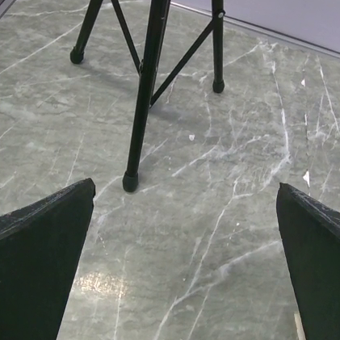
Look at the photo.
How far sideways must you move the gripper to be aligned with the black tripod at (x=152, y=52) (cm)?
3.6 centimeters left

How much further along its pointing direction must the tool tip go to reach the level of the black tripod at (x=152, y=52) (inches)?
6.4 inches

